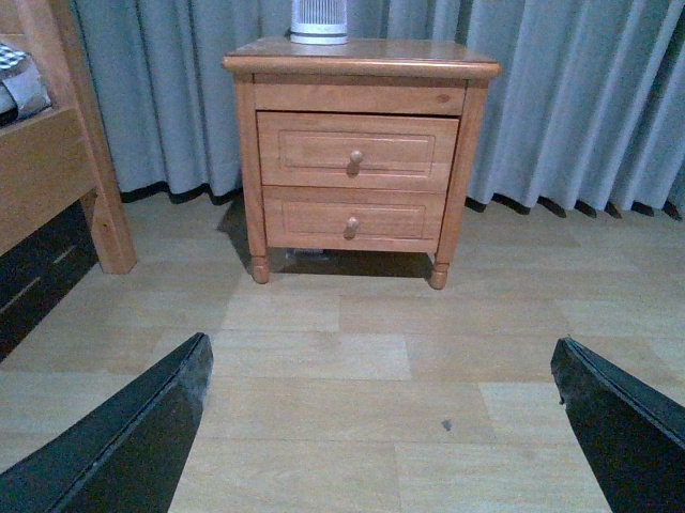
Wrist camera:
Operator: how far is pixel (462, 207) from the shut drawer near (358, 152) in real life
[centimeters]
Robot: That's roughly 23.9cm.
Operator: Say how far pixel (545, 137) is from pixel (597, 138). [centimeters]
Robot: Straight line: 17.0cm.
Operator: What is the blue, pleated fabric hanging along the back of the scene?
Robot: It is a curtain.
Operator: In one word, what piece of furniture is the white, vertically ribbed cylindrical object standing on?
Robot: Cabinet
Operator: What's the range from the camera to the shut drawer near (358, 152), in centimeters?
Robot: The shut drawer near (358, 152) sits about 81.2cm away.
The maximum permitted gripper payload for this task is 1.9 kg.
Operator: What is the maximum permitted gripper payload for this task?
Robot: 1.9 kg
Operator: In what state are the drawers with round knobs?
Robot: Fully shut
